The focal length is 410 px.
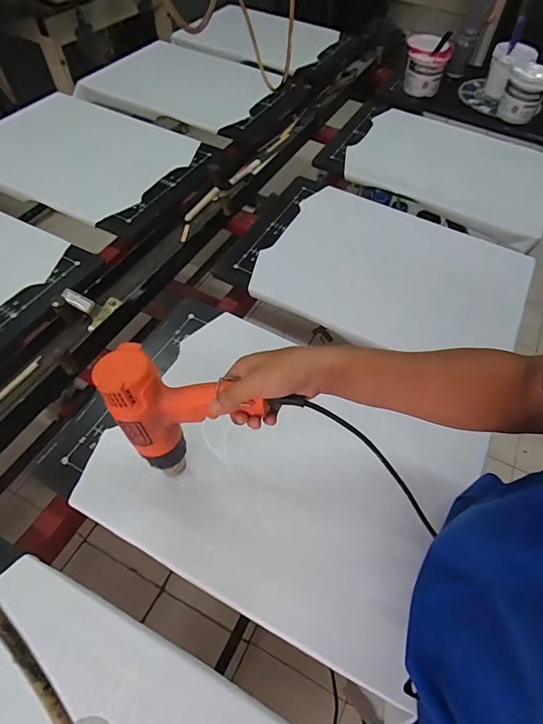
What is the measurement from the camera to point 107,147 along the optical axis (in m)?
1.26

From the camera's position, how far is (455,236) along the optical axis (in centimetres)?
96.9

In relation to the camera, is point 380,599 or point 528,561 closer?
point 528,561

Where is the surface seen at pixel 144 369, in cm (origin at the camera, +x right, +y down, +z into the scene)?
(-13.3, 0.8, 44.2)

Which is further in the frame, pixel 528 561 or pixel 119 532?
pixel 119 532

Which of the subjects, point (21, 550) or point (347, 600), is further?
point (21, 550)

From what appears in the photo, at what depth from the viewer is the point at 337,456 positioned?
0.63 m

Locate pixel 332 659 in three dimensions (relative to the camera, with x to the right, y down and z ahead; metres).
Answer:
(0.075, 0.359, 0.488)

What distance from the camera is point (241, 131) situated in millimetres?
1213

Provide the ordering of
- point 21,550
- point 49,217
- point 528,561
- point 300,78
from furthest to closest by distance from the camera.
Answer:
1. point 300,78
2. point 49,217
3. point 21,550
4. point 528,561

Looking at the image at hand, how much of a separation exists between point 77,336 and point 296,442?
0.44 metres

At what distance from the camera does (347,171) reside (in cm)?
109.0

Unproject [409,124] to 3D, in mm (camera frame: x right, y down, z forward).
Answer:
(441, -753, 1282)

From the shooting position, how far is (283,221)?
3.198 feet

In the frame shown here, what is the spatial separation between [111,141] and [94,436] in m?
1.00

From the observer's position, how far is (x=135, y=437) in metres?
0.49

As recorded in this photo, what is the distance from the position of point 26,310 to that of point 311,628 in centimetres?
72.4

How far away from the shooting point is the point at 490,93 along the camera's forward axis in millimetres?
1477

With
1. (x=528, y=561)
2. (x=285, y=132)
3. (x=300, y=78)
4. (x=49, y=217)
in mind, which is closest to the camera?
(x=528, y=561)

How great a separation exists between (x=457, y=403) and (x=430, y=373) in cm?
4.6

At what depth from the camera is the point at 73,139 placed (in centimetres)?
125.2

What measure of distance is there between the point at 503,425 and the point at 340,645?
13.05 inches

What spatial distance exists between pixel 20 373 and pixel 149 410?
1.232 feet
